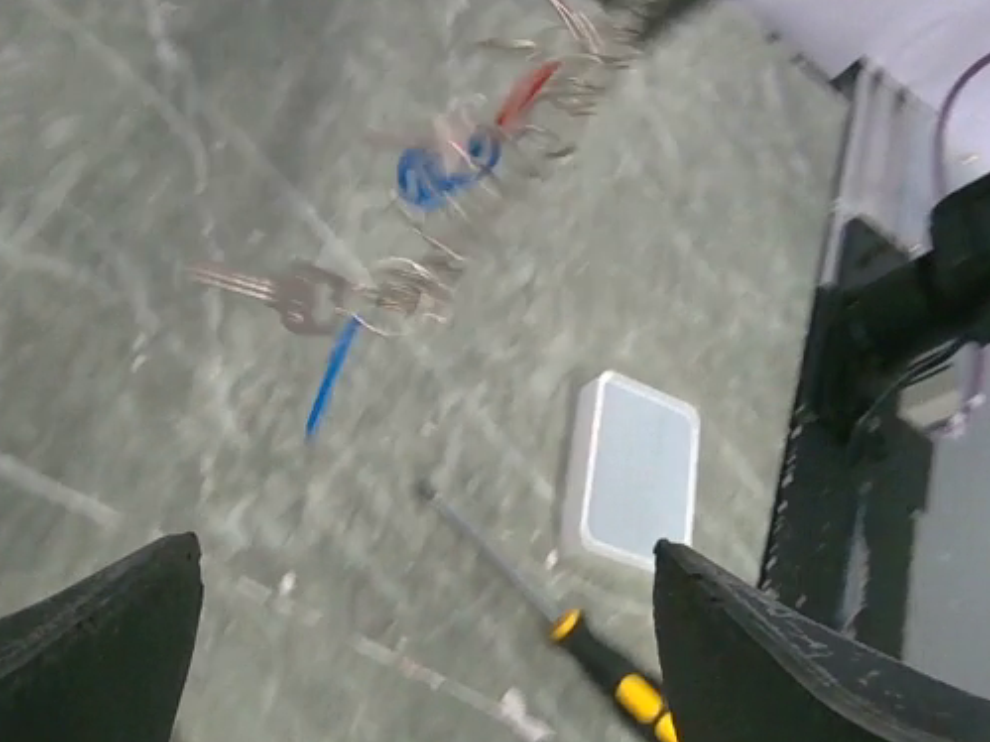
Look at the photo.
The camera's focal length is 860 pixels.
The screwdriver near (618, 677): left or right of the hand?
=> right
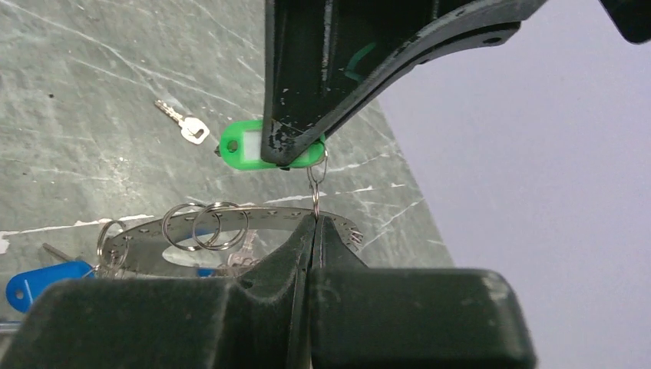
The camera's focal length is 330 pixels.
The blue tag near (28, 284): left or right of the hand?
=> left
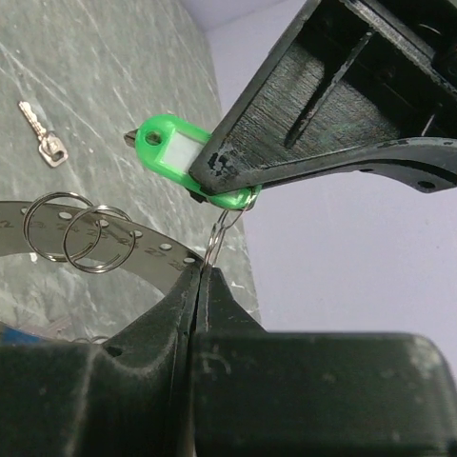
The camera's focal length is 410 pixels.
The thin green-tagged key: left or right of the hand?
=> left
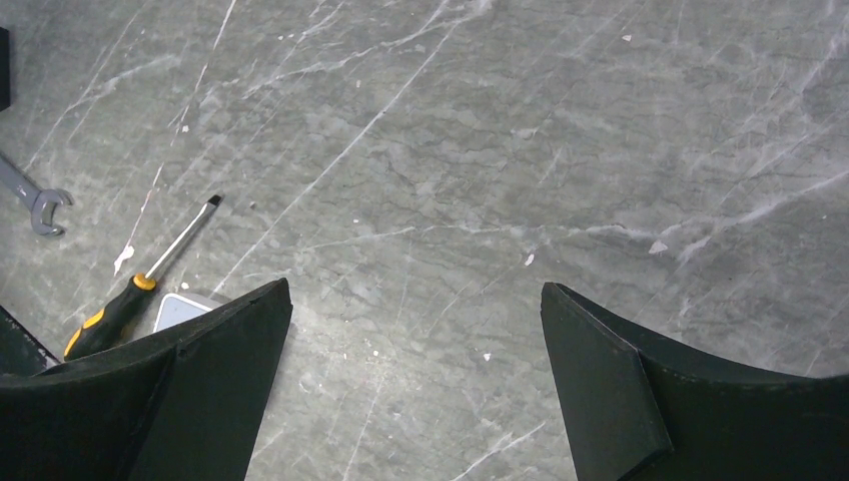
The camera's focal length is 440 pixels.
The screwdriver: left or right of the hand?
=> left
